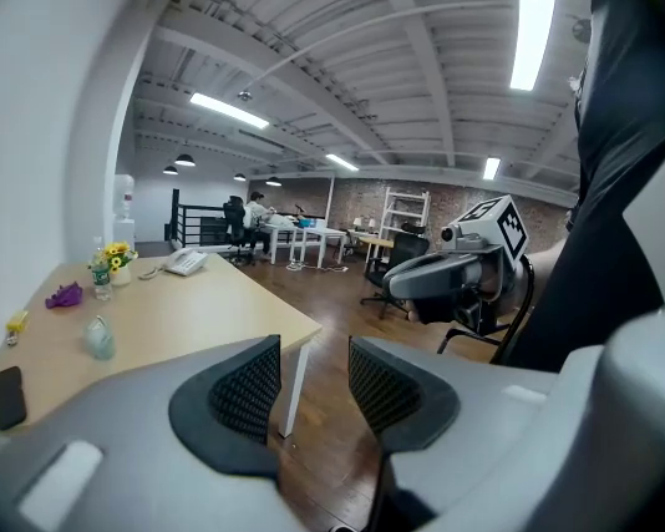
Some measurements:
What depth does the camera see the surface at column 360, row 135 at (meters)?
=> It's 3.081 meters away.
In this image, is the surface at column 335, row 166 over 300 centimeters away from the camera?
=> yes
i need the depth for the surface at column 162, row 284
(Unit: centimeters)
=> 62.6 centimeters or so.
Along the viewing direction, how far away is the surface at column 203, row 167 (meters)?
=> I'd estimate 4.378 meters.
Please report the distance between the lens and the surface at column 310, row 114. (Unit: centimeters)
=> Estimated at 289.6 centimeters.
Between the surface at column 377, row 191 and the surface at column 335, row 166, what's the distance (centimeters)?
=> Just about 149.0 centimeters.
